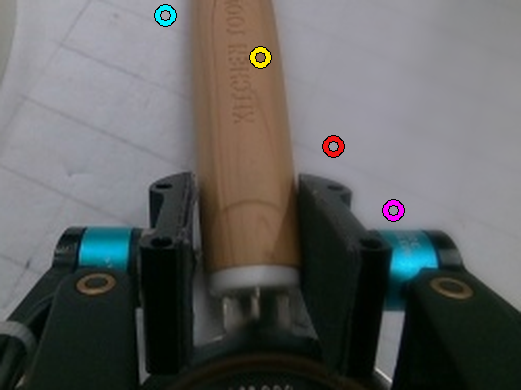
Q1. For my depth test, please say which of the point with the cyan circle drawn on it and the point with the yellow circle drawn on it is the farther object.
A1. The point with the cyan circle drawn on it.

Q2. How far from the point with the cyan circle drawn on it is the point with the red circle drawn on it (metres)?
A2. About 0.06 m.

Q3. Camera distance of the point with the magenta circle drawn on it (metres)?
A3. About 0.13 m.

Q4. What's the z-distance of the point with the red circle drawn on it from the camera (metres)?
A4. About 0.13 m.

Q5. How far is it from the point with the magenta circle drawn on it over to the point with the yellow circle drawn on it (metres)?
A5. About 0.06 m.

